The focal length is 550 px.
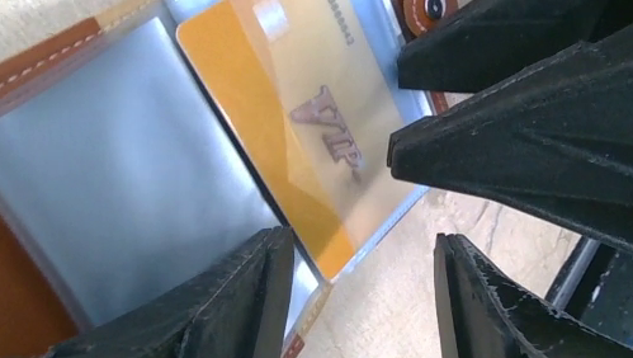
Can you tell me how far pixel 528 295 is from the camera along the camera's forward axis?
0.315 ft

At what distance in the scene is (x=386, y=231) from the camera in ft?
0.629

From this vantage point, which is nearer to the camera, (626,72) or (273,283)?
(626,72)

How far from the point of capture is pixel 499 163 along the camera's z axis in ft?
0.444

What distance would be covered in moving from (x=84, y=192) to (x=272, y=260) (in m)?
0.046

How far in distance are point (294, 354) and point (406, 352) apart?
5.3 centimetres

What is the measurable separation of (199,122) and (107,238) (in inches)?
1.39

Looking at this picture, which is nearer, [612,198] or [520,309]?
[520,309]

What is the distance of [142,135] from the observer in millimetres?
139

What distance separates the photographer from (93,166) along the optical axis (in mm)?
133

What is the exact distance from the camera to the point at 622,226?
132 millimetres

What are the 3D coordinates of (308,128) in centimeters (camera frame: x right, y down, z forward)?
(-0.2, -1.5, 16.4)

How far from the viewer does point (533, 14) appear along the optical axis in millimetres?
149

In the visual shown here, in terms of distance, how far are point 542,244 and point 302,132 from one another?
159mm

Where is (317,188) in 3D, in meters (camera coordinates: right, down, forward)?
(0.001, 0.003, 0.167)

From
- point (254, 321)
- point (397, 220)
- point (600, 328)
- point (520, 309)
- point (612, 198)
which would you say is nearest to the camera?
point (520, 309)

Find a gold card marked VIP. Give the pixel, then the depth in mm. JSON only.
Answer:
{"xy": [291, 86], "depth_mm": 159}

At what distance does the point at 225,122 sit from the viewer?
149 mm
